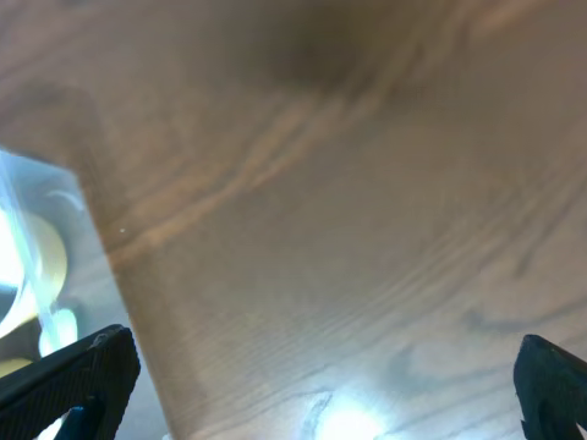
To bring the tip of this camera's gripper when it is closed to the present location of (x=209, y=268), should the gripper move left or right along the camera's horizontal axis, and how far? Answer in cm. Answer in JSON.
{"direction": "left", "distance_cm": 7.9}

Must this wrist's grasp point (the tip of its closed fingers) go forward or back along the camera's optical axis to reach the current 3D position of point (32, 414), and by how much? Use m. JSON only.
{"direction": "back", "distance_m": 0.024}

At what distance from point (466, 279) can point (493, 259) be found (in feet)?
0.086

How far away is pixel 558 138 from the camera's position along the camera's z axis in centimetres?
29.7

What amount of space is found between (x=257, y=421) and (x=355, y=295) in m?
0.136

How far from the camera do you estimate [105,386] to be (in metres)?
0.090

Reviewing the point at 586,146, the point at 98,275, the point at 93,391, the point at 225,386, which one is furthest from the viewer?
the point at 98,275

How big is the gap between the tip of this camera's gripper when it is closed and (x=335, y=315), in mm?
240

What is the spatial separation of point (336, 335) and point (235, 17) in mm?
293

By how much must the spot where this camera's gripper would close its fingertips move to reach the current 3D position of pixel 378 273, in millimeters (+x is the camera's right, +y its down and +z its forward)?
(64, 9, 228)

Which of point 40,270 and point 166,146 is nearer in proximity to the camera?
point 40,270

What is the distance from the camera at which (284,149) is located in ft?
1.128

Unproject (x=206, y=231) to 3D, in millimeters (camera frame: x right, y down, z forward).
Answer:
(-76, 10, 355)

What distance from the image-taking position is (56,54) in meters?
0.395

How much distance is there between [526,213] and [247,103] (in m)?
0.250

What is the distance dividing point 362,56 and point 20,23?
0.339 metres

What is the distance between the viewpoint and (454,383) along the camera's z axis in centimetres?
30.6

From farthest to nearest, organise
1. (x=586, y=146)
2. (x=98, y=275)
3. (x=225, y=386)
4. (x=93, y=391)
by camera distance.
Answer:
(x=98, y=275) > (x=225, y=386) > (x=586, y=146) > (x=93, y=391)

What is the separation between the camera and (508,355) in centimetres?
29.8

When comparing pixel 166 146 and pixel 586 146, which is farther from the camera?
pixel 166 146

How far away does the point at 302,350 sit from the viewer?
13.11 inches

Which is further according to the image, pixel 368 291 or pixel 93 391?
pixel 368 291

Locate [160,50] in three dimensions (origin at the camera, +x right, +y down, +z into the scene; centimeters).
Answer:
(-12.2, -15.6, 37.3)

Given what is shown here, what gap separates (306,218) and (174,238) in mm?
121

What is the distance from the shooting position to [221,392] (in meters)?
0.346

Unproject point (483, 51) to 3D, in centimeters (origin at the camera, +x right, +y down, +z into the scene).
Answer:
(15.6, -13.8, 31.2)

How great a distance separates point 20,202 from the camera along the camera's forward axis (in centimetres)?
29.6
